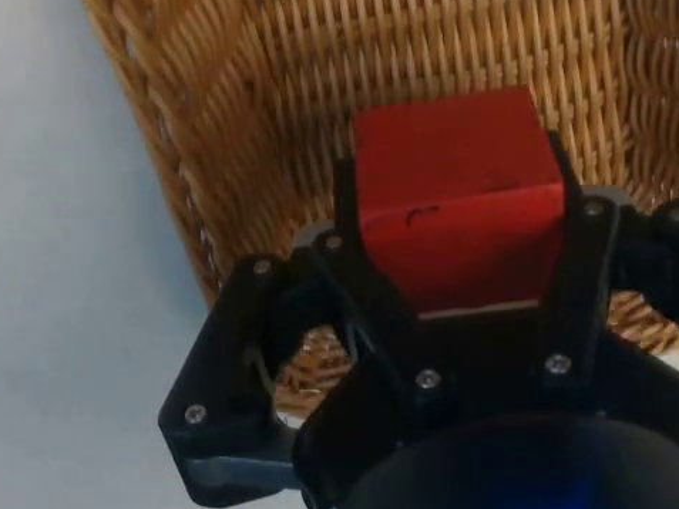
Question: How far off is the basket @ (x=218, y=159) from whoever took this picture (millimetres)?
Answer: 280

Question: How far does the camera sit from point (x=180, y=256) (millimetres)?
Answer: 363

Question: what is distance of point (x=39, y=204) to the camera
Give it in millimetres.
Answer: 343

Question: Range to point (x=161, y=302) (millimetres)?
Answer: 377

